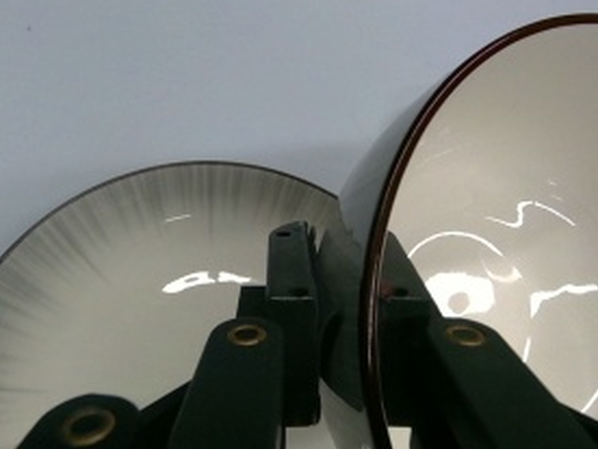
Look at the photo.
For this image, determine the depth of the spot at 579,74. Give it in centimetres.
Approx. 14.5 cm
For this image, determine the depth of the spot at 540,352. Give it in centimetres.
Approx. 18.7 cm
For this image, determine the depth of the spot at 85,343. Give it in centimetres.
Approx. 21.4 cm
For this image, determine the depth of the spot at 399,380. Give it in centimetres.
Approx. 8.1 cm
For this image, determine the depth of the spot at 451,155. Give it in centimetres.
Approx. 16.6 cm
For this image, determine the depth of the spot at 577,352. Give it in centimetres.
Approx. 18.9 cm
